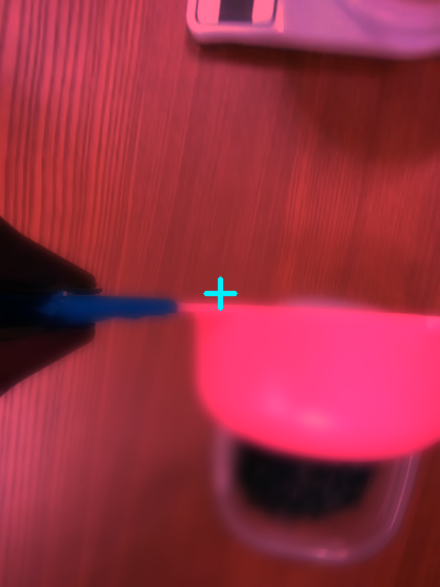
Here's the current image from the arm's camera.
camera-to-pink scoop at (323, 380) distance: 0.092 metres
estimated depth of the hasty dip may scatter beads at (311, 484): 0.260 metres
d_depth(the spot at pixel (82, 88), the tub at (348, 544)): 0.064 metres
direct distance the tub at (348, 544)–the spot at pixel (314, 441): 0.202 metres
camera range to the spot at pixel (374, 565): 0.313 metres
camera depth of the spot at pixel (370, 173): 0.292 metres
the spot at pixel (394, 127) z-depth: 0.288 metres
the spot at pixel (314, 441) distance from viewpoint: 0.092 metres
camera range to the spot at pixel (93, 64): 0.303 metres
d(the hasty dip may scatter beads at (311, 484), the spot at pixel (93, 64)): 0.342 metres
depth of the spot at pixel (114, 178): 0.308 metres
